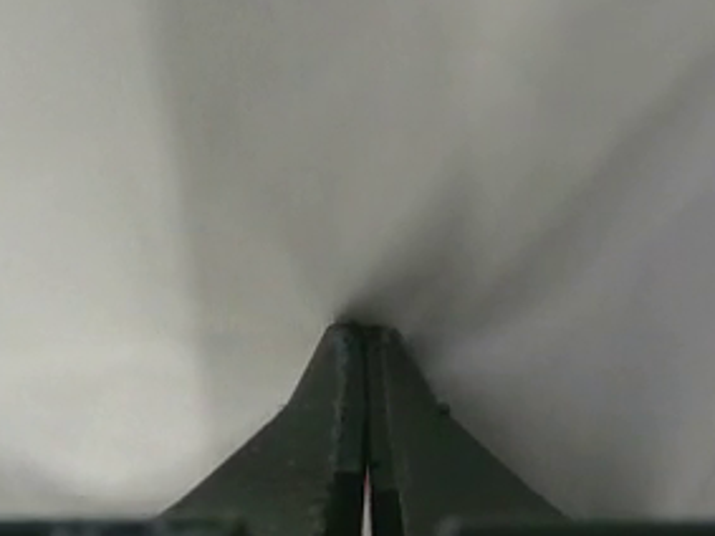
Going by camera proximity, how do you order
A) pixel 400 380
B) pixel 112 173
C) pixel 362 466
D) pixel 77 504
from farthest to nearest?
pixel 77 504 → pixel 112 173 → pixel 400 380 → pixel 362 466

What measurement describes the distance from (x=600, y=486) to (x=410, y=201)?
2.13 inches

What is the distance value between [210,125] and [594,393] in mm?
66

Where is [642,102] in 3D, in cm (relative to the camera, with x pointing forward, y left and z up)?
(12.1, -3.5, 2.1)

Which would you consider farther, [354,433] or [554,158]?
[554,158]

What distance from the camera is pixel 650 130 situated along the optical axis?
0.123m

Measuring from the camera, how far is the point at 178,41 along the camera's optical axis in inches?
5.13

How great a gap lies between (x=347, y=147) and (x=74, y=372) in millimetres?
62

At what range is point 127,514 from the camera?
6.73 inches

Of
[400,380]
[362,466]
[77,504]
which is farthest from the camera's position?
[77,504]

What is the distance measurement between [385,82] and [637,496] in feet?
0.243

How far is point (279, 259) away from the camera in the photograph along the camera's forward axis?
0.143 m

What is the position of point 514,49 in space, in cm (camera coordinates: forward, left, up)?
(12.1, -1.9, 2.7)

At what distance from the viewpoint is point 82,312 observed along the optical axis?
15.5 cm

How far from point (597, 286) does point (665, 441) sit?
2.7 centimetres

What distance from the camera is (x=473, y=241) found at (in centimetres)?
13.5

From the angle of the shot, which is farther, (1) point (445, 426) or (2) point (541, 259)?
(2) point (541, 259)

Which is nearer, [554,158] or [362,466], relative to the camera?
[362,466]

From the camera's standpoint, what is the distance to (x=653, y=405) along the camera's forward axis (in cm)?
14.1

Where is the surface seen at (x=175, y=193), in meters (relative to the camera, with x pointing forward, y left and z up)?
(0.141, 0.026, 0.011)

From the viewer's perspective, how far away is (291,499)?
85 mm

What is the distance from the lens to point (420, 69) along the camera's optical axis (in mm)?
125

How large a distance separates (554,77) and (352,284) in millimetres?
42
